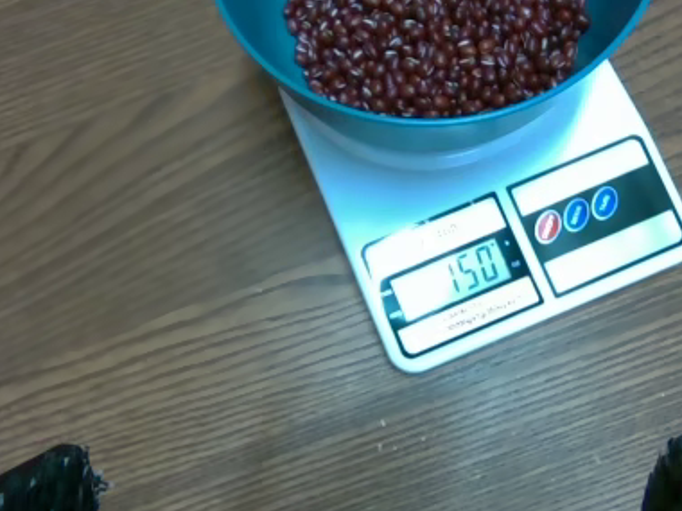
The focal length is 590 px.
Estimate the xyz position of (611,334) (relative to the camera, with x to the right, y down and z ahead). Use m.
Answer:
(0.127, 0.037, 0.264)

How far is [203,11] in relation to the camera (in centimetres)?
33.6

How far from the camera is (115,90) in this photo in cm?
33.0

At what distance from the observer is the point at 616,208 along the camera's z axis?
26.0 cm

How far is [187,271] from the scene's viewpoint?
298 mm

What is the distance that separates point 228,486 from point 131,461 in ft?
0.159

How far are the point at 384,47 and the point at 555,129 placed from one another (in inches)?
3.47

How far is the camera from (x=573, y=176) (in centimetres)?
26.4

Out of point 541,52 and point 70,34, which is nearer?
point 541,52

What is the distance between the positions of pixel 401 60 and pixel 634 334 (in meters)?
0.164

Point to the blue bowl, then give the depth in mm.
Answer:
[243,40], 205 mm

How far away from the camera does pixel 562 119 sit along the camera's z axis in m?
0.269

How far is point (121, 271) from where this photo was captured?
0.303 metres

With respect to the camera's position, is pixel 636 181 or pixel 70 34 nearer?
pixel 636 181

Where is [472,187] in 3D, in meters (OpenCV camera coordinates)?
(0.061, -0.031, 0.268)

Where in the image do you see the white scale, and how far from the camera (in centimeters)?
(620, 244), 25.8 centimeters

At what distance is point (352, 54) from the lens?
10.13 inches

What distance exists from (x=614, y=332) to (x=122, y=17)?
31.4 centimetres

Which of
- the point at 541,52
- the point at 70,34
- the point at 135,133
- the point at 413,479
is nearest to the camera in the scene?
the point at 541,52
